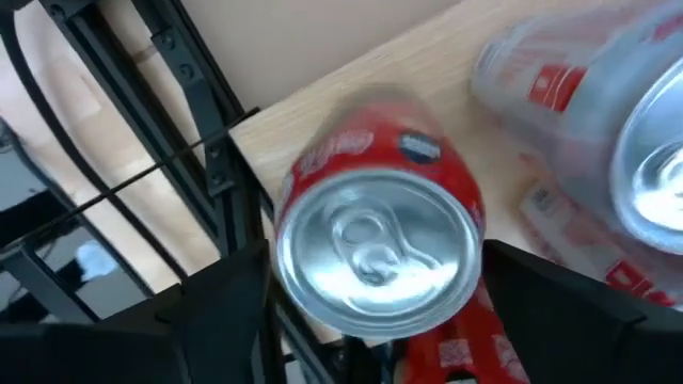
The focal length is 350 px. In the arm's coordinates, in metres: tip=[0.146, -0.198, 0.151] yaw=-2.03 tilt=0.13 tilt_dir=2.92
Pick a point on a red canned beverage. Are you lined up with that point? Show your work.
Red canned beverage: pixel (380, 209)
Spot straight below the gripper: (351, 117)
Gap right in the image: about -0.002 m
Gap up in the image: about 0.024 m (as if seen from straight overhead; perspective puts the point's pixel below the landing spot)
Image right, in the arm's axes = (cos(yaw), sin(yaw)) = (cos(-2.03), sin(-2.03)) = (-0.443, -0.896)
Image up, in the arm's axes = (-sin(yaw), cos(yaw)) = (0.896, -0.443)
Move = gap right * image right + gap up * image up = -0.002 * (-0.443, -0.896) + 0.024 * (0.896, -0.443) = (0.022, -0.009) m
Goal = tip + move = (0.146, -0.198) + (0.022, -0.009) = (0.168, -0.207) m
Distance to move = sqrt(0.022^2 + (-0.009)^2) = 0.024 m
Lined up (within 0.02 m)? 0.024 >= 0.02, so no
